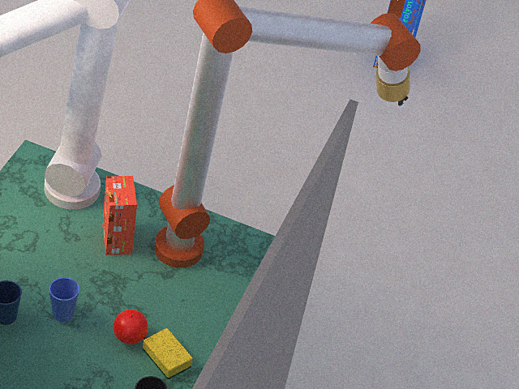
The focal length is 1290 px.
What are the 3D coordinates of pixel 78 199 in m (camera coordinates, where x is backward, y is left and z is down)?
(-3.189, 0.449, 0.013)

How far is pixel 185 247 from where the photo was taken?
122.40 inches

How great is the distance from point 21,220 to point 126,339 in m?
0.465

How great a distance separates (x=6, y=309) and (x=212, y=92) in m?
0.678

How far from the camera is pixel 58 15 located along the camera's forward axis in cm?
276.5

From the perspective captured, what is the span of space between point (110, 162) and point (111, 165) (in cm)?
1.5

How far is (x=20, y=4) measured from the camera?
4.737m

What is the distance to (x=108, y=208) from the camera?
303.6 centimetres

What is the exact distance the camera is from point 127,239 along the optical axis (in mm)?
3093

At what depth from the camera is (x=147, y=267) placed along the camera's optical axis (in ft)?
10.214

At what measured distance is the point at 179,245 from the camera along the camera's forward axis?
3.099 meters

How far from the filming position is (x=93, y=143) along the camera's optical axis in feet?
10.228

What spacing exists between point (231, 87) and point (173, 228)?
1.622 metres

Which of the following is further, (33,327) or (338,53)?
(338,53)

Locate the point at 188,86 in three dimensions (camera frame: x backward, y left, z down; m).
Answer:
(-4.548, 0.251, -0.383)

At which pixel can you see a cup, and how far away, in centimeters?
[63,298], 297.5 centimeters

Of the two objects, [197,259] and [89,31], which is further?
[197,259]

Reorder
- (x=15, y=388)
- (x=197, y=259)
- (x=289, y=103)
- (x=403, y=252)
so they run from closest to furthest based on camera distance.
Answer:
1. (x=15, y=388)
2. (x=197, y=259)
3. (x=403, y=252)
4. (x=289, y=103)
